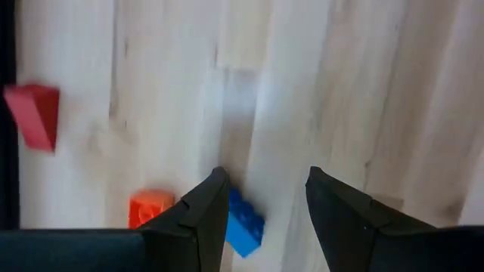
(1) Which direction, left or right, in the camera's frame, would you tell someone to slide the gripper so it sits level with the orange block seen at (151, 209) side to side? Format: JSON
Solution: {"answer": "left"}
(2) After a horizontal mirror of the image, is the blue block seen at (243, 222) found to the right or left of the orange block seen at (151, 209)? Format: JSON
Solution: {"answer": "left"}
